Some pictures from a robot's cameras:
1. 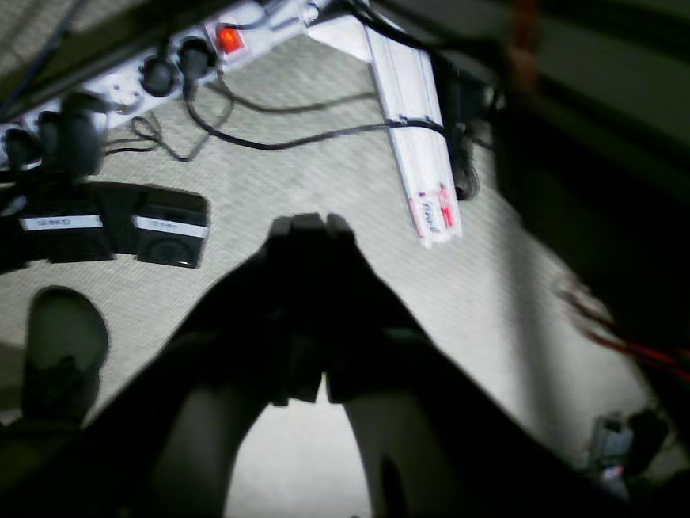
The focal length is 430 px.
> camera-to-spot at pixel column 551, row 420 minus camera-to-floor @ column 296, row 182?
420 mm
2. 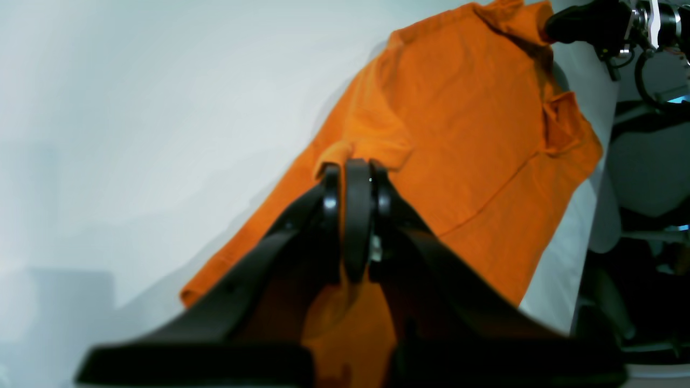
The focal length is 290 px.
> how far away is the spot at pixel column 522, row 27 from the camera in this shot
377 mm
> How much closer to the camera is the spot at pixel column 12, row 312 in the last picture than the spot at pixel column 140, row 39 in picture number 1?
314 mm
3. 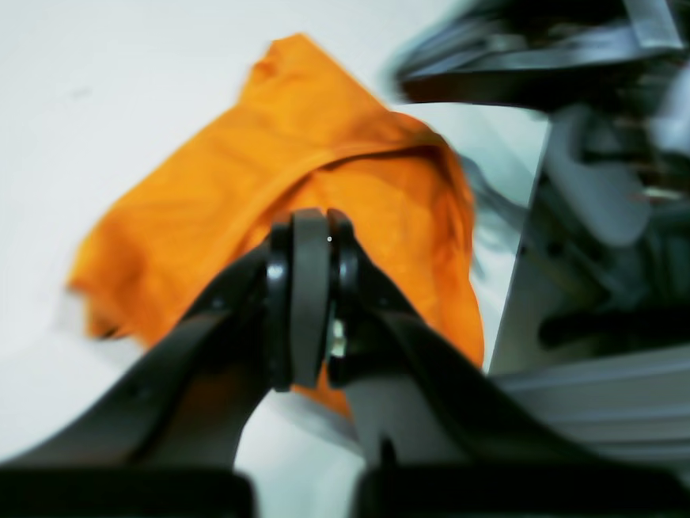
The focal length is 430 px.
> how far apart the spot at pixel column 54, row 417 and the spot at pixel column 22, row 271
59 mm
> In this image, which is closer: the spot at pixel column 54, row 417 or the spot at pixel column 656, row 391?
the spot at pixel column 54, row 417
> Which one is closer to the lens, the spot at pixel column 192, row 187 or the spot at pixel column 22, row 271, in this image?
the spot at pixel column 22, row 271
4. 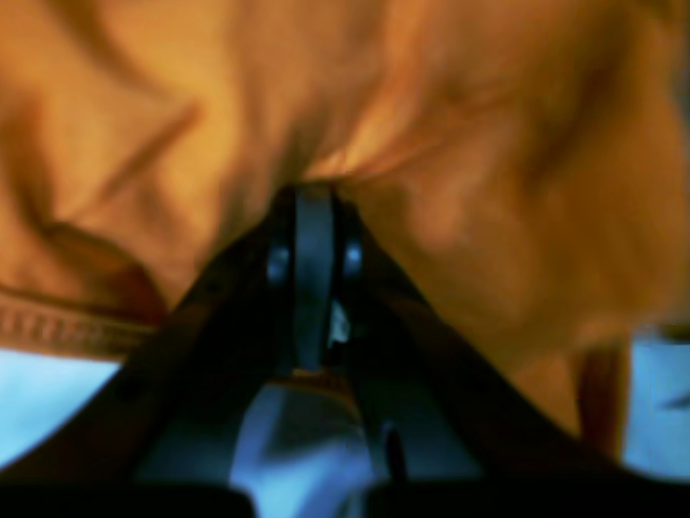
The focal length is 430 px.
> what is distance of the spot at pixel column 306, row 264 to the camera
96 mm
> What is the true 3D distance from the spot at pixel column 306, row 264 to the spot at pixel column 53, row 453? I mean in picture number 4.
59 mm
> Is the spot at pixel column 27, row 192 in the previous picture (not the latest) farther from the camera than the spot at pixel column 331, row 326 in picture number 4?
yes
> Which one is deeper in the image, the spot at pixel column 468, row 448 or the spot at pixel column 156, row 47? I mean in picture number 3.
the spot at pixel column 156, row 47
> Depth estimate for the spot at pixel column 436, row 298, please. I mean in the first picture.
744 mm
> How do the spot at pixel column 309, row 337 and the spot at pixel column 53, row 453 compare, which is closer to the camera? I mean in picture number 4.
the spot at pixel column 53, row 453
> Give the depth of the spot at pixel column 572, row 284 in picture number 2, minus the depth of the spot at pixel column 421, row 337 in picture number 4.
288 mm
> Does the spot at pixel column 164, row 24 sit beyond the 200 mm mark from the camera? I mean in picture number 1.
yes
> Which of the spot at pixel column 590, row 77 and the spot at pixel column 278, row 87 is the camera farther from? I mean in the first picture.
the spot at pixel column 278, row 87
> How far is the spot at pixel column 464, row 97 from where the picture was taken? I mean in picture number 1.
484 mm
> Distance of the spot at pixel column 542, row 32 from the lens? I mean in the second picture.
392 mm
